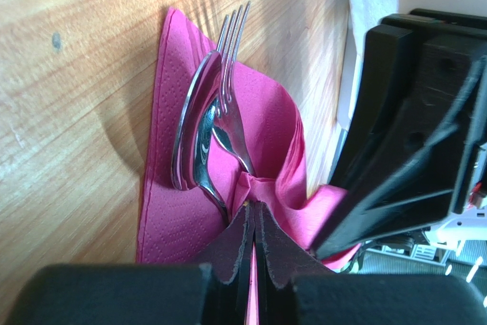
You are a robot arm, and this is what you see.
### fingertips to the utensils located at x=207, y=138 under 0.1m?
yep

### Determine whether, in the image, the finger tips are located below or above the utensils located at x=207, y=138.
below

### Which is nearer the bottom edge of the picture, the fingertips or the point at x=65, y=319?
the point at x=65, y=319

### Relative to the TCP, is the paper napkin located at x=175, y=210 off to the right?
nope

